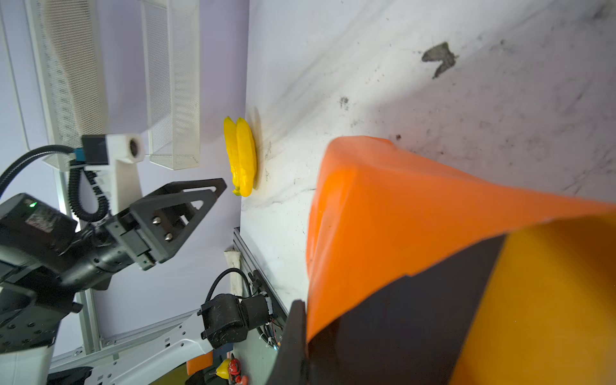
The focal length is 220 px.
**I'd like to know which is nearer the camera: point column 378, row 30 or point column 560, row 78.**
point column 560, row 78

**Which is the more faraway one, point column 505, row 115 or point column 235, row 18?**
point column 235, row 18

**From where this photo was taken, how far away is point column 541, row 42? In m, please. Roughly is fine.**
0.14 meters

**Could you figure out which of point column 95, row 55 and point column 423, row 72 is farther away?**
point column 95, row 55

